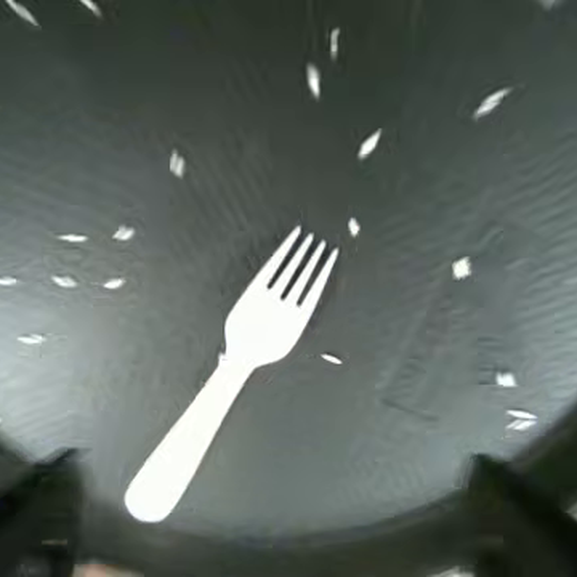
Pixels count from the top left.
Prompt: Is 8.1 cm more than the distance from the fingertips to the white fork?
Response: Nope

